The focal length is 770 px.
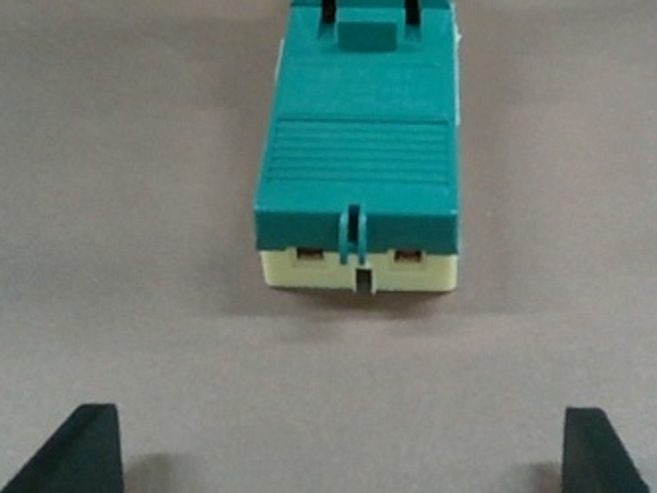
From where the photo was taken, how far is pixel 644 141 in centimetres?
20.3

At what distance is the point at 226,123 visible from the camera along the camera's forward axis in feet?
0.711

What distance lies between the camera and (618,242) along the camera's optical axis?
0.600 feet

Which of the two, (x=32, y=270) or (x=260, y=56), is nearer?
(x=32, y=270)

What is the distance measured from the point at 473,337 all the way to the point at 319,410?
37 millimetres

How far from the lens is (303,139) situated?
17.1 centimetres

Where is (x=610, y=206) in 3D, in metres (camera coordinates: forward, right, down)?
(0.189, 0.072, -0.010)

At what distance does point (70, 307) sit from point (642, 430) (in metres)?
0.128

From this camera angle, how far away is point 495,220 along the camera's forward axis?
18.9 centimetres

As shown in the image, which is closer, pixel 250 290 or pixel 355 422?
pixel 355 422

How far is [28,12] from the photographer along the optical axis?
10.05 inches

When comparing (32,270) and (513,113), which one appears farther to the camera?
(513,113)

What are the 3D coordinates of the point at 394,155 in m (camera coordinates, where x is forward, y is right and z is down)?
(0.166, 0.015, -0.020)

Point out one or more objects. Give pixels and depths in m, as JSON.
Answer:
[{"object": "load switch", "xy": [361, 119], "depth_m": 0.172}]

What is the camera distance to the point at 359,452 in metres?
0.157

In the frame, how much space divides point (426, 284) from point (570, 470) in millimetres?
50

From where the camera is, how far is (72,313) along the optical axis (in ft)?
0.598

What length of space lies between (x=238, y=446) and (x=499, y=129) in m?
0.109
